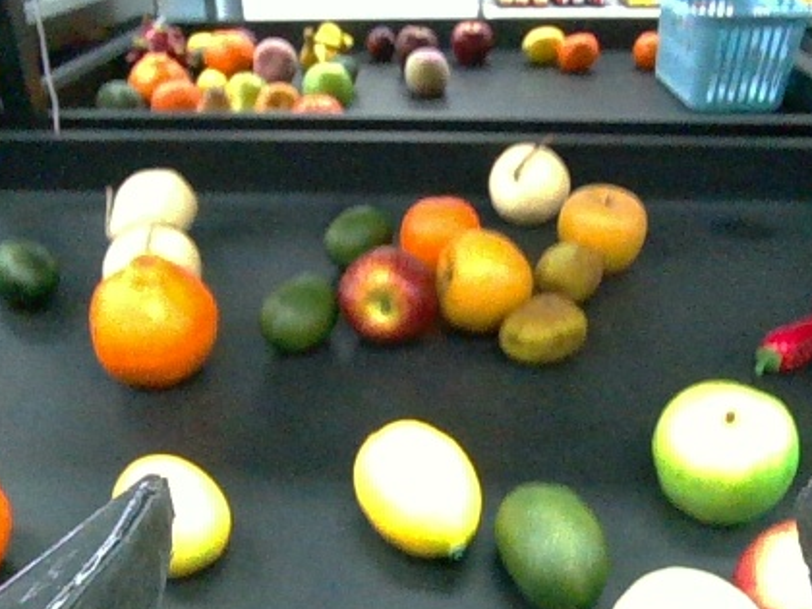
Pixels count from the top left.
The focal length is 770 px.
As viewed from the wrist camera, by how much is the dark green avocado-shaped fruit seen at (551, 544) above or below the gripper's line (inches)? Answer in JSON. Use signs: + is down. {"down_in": 9.4}
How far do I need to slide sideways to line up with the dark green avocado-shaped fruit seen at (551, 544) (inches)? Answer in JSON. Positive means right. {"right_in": 2.6}
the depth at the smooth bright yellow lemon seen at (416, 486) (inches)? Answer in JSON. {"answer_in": 17.6}
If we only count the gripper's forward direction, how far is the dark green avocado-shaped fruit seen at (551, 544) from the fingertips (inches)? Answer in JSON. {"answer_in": 8.9}
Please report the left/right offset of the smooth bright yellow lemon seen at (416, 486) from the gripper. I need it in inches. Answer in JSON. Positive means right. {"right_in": -0.3}
